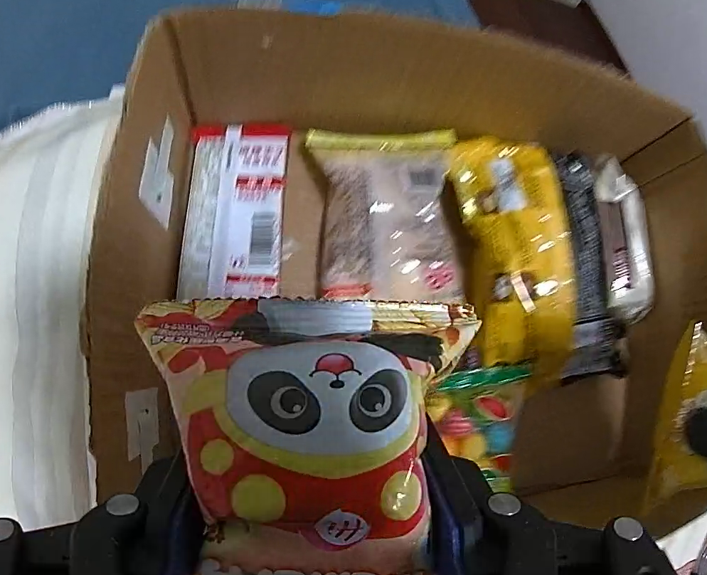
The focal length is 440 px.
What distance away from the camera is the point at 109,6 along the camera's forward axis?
68.7 centimetres

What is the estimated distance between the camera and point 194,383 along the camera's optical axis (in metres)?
0.080

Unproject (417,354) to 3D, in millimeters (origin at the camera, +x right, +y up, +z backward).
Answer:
(13, -14, -89)

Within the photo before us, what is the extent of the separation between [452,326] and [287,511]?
54 millimetres

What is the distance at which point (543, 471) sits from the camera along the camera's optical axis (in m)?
0.252

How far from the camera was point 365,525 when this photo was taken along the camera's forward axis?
73 millimetres

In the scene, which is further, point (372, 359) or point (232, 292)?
point (232, 292)

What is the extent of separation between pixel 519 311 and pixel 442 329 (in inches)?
6.06

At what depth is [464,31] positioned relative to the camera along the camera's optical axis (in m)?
0.180

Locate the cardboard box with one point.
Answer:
(683,220)

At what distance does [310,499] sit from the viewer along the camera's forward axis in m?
0.073

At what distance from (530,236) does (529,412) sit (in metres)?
0.108

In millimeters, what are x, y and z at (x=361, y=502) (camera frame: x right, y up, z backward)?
(2, -39, -73)

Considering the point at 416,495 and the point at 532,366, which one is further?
the point at 532,366

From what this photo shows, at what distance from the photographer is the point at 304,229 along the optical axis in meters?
0.239

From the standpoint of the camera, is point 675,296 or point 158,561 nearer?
point 158,561

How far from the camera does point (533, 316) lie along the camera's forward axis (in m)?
0.233
